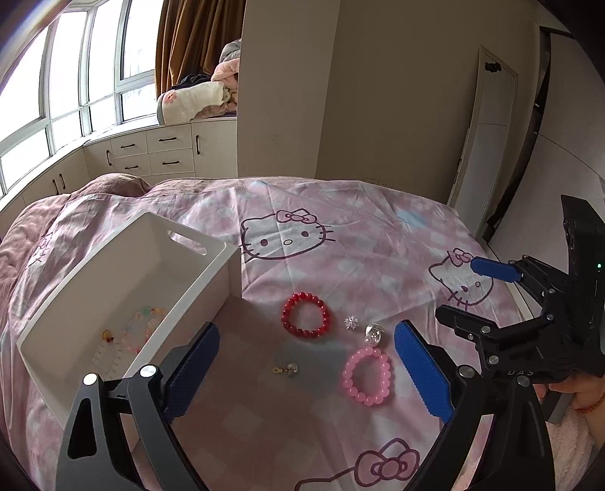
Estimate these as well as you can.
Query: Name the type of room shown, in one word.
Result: Bedroom
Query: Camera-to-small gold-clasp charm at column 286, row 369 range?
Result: 25.6 centimetres
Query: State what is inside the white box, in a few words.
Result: Beaded jewelry
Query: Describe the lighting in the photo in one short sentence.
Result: Bright daylight comes through the windows at the left, while the rest of the room is dimmer.
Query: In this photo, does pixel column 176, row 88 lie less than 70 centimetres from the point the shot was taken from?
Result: No
